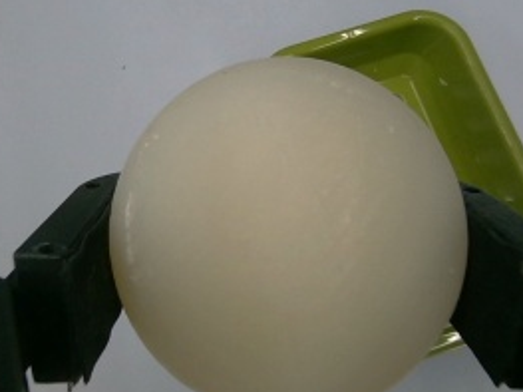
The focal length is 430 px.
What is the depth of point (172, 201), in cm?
7.4
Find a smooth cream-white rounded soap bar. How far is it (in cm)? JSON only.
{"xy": [289, 223], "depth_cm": 7.2}
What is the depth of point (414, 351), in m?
0.075
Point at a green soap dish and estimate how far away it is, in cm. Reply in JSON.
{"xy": [410, 50], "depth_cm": 19.5}
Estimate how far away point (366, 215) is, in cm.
7.3
